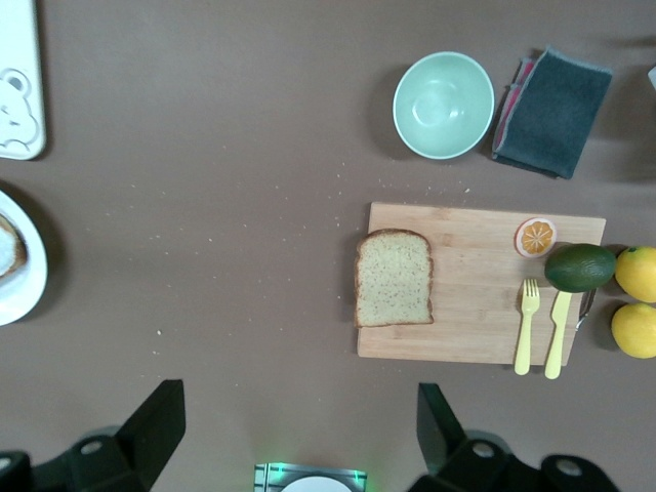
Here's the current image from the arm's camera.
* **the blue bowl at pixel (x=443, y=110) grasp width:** 0.12 m
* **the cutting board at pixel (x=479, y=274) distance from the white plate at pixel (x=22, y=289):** 0.67 m
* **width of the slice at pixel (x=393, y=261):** 0.11 m
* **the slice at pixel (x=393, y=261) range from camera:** 0.54 m
